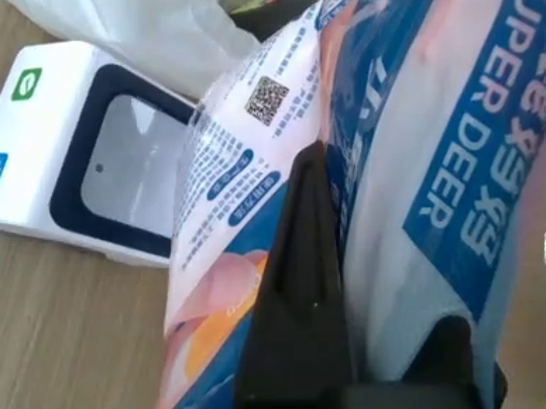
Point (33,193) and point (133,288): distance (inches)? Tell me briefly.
Measured in 3D, the distance from point (33,193) to point (133,288) is 5.1 inches.

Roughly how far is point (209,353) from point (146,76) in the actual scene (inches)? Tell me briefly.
The distance from point (209,353) to point (146,76) is 7.1 inches.

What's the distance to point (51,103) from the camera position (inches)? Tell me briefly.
The z-distance from the camera to point (51,103) is 8.5 inches.

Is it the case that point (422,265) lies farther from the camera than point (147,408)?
No

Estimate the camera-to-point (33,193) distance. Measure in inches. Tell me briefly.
From where the picture was taken, point (33,193) is about 8.0 inches away.

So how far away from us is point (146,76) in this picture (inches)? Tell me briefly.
The estimated depth of point (146,76) from the camera is 9.5 inches.

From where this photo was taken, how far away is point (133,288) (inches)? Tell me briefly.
Relative to the camera, point (133,288) sits at a depth of 12.5 inches.

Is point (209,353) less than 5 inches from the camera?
Yes

